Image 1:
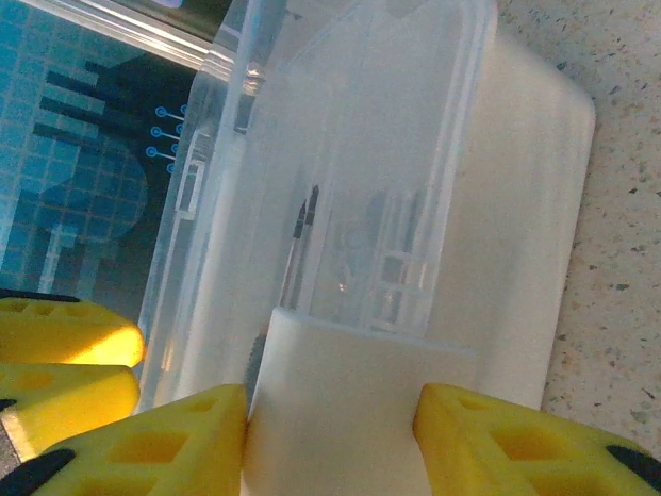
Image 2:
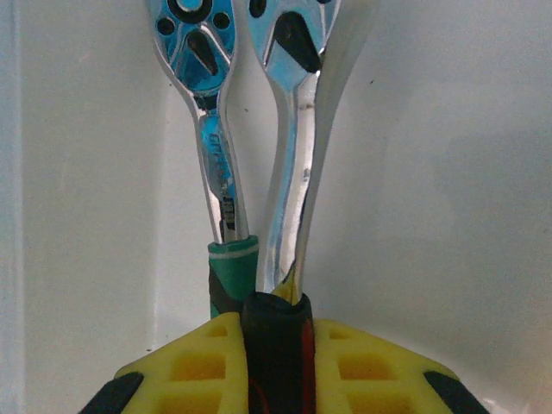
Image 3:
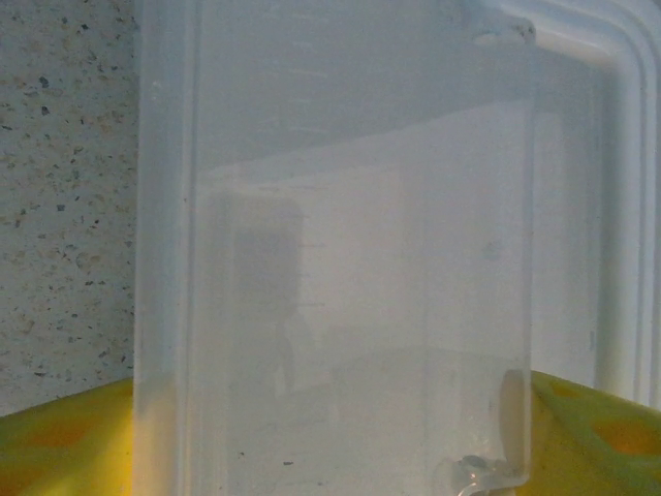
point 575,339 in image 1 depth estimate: 141 mm.
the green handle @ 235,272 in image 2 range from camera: 103 mm.
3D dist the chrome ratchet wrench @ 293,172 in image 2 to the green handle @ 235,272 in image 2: 43 mm.
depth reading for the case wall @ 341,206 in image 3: 207 mm.
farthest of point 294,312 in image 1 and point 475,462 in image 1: Point 294,312 in image 1.
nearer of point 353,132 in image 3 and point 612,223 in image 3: Point 353,132 in image 3.
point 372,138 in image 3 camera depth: 207 mm.
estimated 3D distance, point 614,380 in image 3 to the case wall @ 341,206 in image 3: 194 mm.
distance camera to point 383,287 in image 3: 212 mm.
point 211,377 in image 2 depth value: 70 mm.
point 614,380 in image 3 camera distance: 237 mm.
